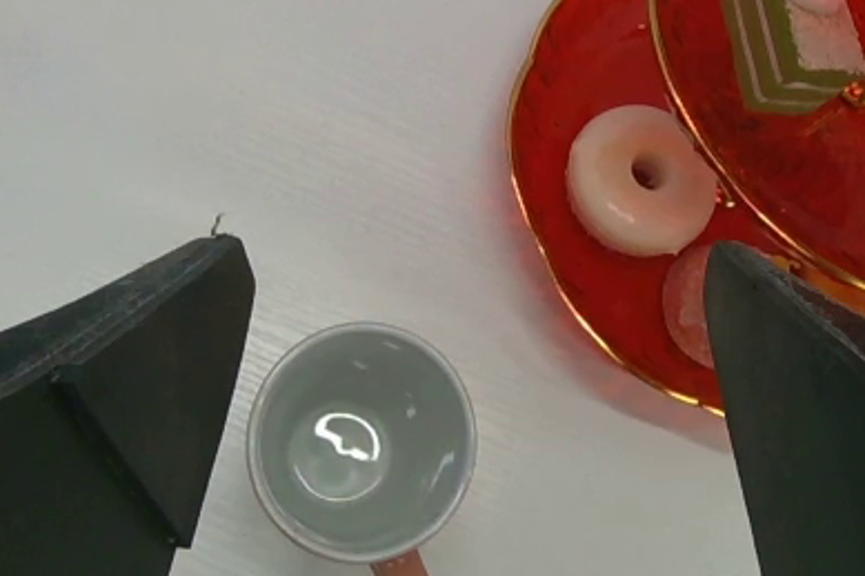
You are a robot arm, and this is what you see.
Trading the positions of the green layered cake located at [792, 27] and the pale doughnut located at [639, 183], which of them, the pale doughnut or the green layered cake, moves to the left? The green layered cake.
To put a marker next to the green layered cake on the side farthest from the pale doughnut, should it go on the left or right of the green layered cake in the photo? Right.
